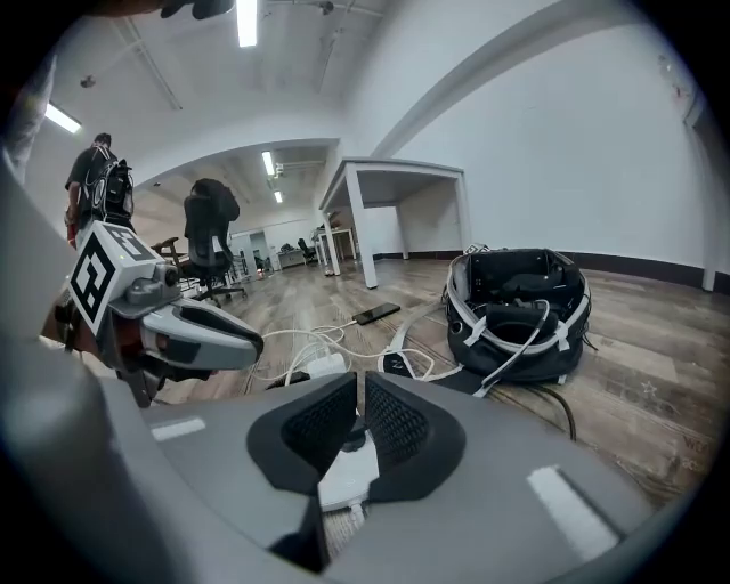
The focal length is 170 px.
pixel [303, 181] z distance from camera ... 5.32 metres.
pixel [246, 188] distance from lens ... 5.00 metres.
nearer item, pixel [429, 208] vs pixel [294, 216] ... Pixel [429, 208].
